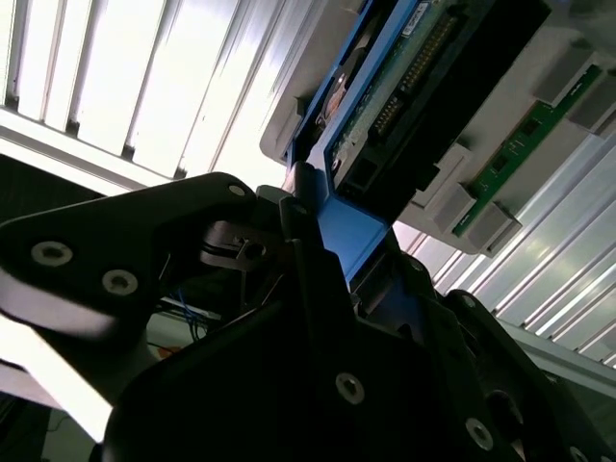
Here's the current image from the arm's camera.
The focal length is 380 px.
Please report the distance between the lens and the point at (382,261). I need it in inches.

About 5 in.

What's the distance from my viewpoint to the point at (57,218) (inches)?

About 3 in.

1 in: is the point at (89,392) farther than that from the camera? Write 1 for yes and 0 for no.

1

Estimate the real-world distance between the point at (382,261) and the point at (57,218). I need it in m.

About 0.09 m.

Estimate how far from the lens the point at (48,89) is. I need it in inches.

About 10 in.

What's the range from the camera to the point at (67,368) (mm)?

About 62 mm.

